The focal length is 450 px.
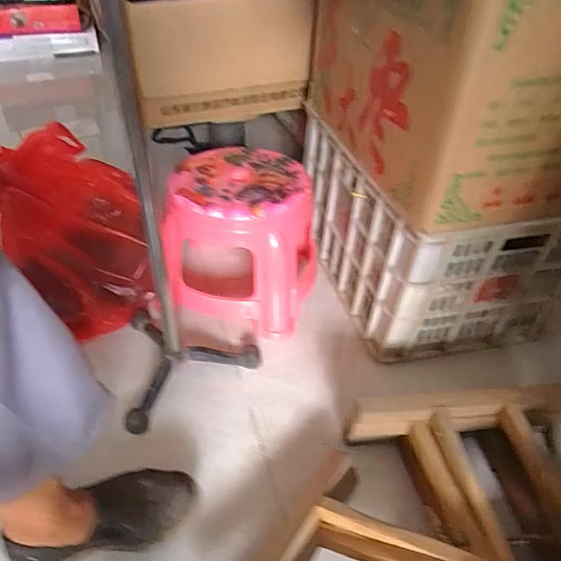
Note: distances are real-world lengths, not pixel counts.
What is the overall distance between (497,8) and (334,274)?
0.56 meters

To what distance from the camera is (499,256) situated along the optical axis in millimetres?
746

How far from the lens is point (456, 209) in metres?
0.62

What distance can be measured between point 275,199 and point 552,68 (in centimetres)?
38.6

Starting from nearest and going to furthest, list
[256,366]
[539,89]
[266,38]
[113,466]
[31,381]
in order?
[31,381] → [539,89] → [113,466] → [256,366] → [266,38]

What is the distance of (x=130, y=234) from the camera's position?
819mm

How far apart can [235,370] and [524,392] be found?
439mm

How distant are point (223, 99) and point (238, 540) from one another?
880 mm

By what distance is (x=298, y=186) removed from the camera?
0.82 meters

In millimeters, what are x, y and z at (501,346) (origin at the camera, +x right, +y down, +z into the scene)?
(395, 127, 861)

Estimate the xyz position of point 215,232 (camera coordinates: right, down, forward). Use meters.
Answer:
(-0.113, -0.076, 0.763)

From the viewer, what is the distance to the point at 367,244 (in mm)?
820

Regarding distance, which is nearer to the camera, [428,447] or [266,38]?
[428,447]

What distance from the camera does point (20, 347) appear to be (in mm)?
360

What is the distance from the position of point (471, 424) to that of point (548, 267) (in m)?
0.31

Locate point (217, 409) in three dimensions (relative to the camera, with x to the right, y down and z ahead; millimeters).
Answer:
(-107, 217, 717)

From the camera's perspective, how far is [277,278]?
0.83 m

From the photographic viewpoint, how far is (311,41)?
40.02 inches

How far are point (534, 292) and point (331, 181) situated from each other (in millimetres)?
413

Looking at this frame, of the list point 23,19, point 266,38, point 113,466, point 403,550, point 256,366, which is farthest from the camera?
point 23,19

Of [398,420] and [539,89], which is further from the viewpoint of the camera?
[398,420]

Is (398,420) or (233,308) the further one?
(233,308)

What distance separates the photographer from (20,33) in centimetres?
225.1
